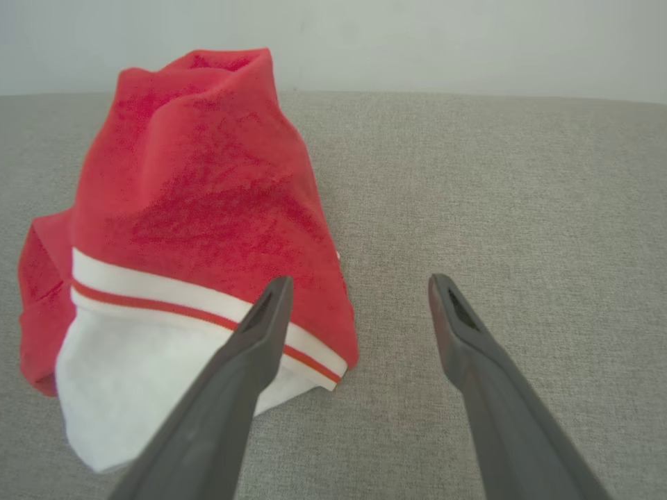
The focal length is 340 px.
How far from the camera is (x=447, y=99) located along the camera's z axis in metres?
0.347

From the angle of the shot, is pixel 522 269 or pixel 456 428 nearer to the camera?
pixel 456 428

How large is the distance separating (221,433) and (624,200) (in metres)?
0.310

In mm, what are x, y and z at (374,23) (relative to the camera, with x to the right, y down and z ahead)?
(57, -305, 472)

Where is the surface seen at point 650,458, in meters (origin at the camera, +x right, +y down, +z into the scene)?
(0.162, 0.107, 0.143)

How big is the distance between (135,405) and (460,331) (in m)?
0.124

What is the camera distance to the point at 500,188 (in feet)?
0.836

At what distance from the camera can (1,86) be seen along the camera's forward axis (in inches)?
25.25

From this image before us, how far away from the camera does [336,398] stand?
7.18 inches

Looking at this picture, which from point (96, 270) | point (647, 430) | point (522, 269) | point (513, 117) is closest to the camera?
point (96, 270)

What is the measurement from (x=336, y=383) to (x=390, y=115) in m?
0.263

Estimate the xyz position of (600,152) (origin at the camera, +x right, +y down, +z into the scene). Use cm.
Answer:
(23.3, -8.7, 27.5)

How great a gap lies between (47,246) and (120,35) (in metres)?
0.525

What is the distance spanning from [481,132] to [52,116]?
0.445m

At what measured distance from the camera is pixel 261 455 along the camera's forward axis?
0.174 meters

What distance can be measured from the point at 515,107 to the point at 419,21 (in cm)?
21.7

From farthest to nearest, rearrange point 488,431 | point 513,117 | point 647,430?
point 513,117
point 647,430
point 488,431

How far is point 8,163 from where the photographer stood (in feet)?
1.122

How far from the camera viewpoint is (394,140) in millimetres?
304

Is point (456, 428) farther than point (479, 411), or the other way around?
point (456, 428)

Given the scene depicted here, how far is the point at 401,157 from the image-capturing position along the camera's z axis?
288 millimetres

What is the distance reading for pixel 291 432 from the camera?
177mm

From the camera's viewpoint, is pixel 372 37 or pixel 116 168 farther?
pixel 372 37
